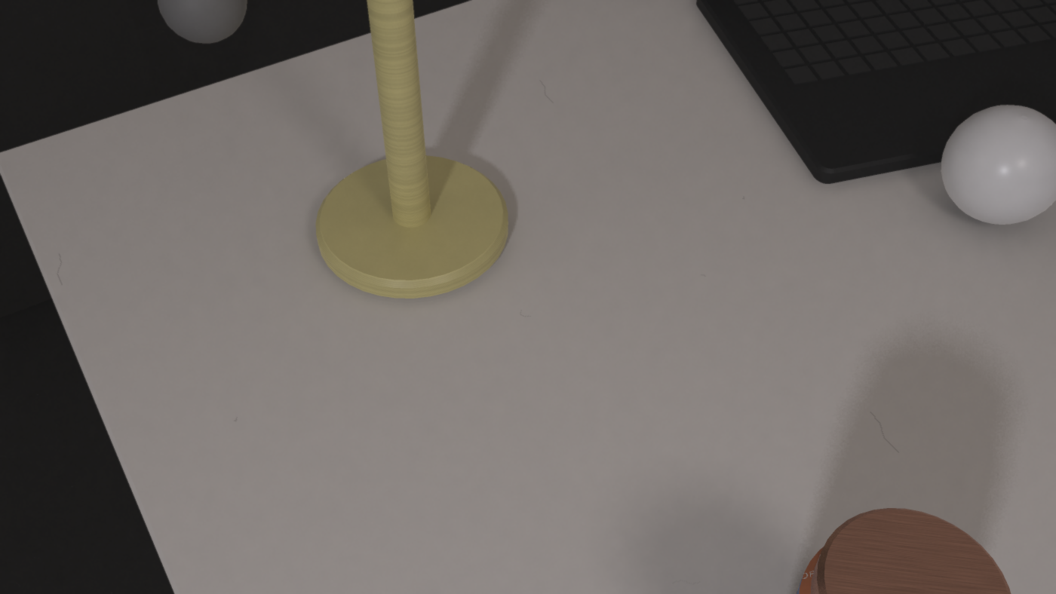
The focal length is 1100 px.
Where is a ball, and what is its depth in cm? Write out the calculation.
Pixel: (1002, 164)
Opposite edges: (998, 105), (998, 224)
Size in pixels = 224 - 105 = 119 px
Real size ≈ 6.5 cm
Depth = focal length · real size / size in pixels = 1100 · 6.5 / 119 = 60.1 cm
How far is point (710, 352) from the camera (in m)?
0.571
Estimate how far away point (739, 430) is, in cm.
53.8
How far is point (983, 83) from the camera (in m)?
0.707
